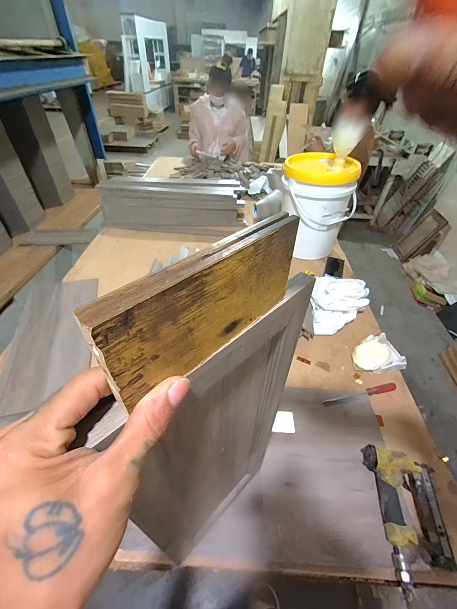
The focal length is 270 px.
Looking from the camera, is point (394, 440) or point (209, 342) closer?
point (209, 342)

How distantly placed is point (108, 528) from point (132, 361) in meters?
0.077

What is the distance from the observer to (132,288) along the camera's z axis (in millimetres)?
126

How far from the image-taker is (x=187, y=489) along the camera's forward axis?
12.65 inches

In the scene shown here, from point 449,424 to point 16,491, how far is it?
2098mm

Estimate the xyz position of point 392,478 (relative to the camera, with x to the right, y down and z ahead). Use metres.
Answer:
(0.356, 0.377, 0.582)

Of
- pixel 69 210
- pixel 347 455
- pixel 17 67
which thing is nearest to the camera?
pixel 347 455

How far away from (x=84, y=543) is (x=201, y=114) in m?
2.498

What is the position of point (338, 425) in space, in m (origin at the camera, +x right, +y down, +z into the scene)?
(0.286, 0.314, 0.695)

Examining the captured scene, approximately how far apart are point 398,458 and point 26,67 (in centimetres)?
299.2

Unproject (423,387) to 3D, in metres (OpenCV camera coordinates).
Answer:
(1.266, 0.539, 1.741)

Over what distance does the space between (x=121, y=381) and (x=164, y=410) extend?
33 mm

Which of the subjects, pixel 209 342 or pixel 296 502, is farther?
pixel 296 502

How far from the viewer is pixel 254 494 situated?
581mm

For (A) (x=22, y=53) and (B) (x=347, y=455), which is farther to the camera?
(A) (x=22, y=53)

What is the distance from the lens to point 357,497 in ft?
1.917

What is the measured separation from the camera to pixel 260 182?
175.3 centimetres

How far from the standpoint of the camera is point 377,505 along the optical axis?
0.571 metres

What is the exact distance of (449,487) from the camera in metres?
0.591

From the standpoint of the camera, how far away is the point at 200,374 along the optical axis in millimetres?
191

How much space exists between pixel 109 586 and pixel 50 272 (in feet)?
5.683

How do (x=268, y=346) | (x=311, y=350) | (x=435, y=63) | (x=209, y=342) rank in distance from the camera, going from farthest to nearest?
1. (x=311, y=350)
2. (x=268, y=346)
3. (x=209, y=342)
4. (x=435, y=63)

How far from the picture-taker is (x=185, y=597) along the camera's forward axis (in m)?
1.048
